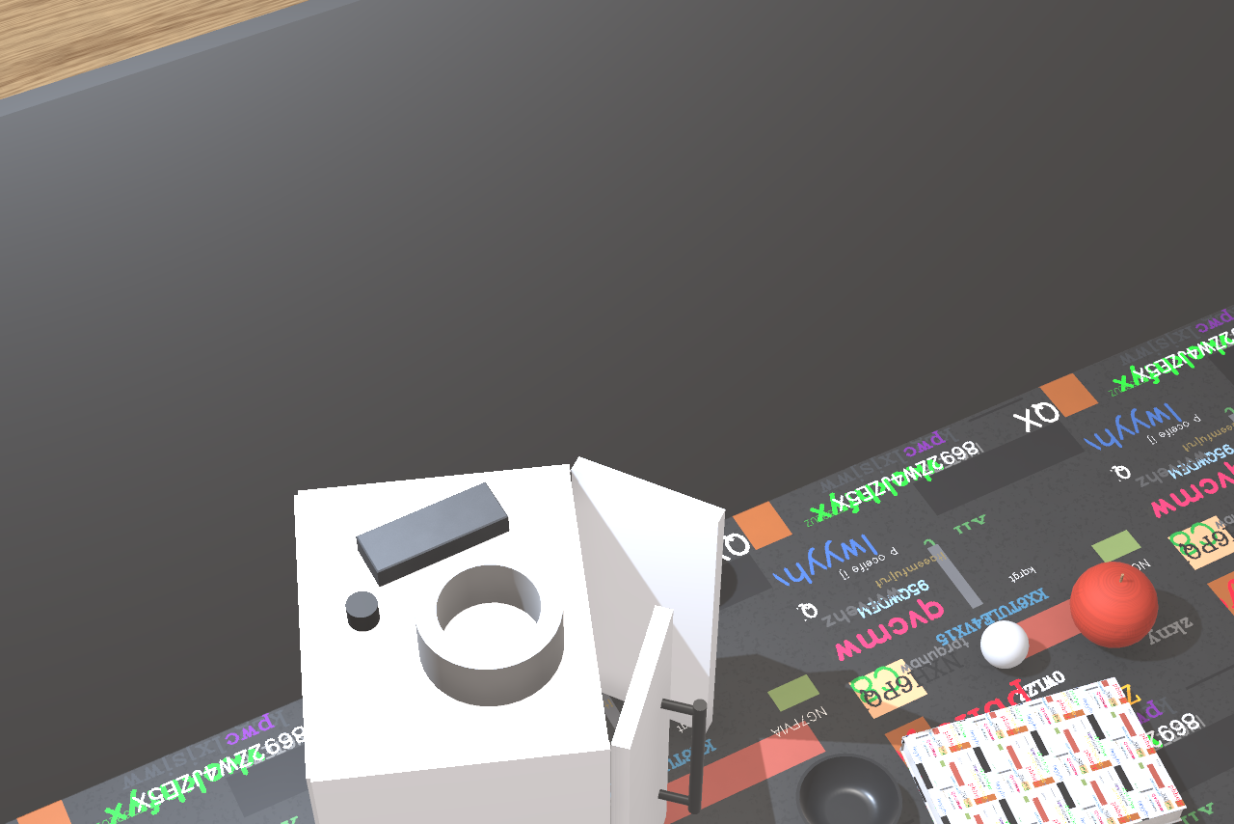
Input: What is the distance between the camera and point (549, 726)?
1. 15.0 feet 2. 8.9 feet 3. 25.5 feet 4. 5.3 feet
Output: 4
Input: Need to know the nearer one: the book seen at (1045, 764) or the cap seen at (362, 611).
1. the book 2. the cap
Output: 2
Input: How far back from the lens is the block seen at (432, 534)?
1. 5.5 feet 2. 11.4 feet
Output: 1
